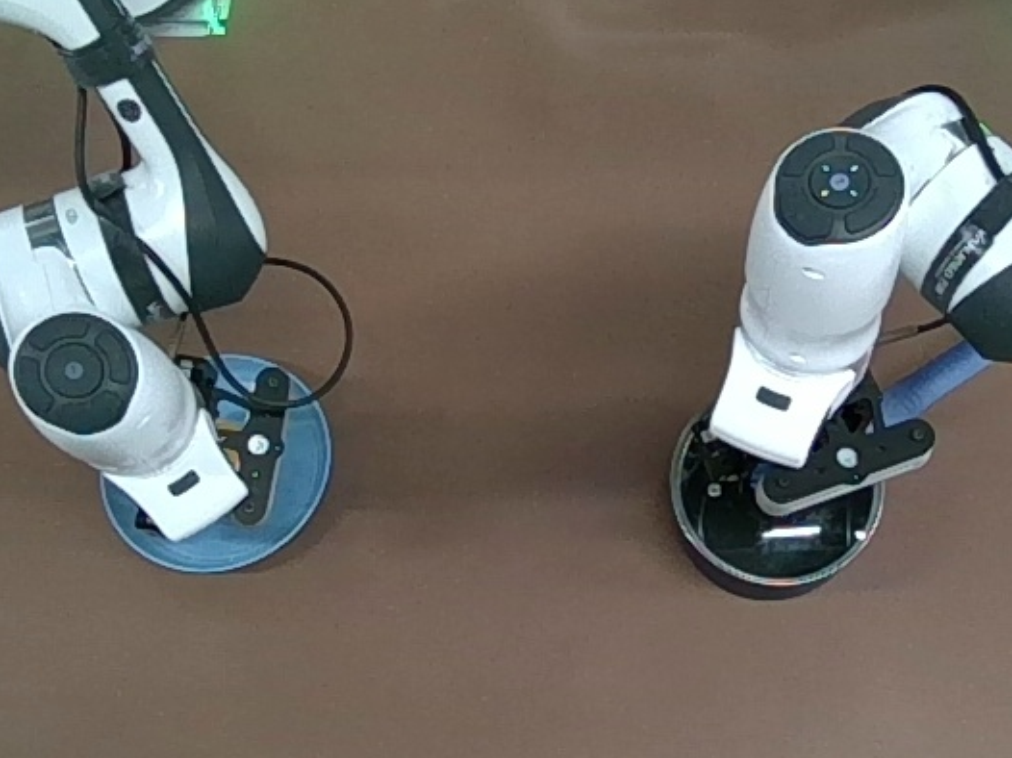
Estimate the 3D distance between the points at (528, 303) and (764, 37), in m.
0.367
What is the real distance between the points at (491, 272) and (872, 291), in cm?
55.8
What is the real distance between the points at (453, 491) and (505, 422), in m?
0.079
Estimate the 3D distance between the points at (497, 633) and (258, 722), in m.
0.208
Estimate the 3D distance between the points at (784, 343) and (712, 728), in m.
0.409
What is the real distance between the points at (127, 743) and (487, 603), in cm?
31.4
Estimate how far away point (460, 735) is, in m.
1.033
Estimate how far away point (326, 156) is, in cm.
121.0
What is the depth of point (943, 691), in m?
1.045
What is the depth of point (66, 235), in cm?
76.6
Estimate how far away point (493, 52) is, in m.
1.240
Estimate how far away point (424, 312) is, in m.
1.159
